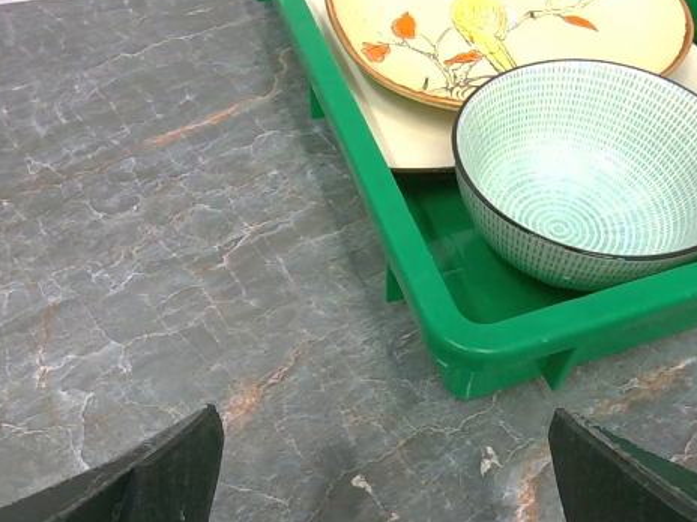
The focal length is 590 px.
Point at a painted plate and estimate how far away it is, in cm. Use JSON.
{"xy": [431, 41], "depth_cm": 32.2}
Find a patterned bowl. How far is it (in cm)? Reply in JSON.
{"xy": [601, 176], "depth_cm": 25.9}
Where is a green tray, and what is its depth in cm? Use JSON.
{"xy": [497, 330], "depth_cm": 17.5}
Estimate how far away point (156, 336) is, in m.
0.245
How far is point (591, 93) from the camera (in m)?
0.249
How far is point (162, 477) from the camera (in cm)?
11.1
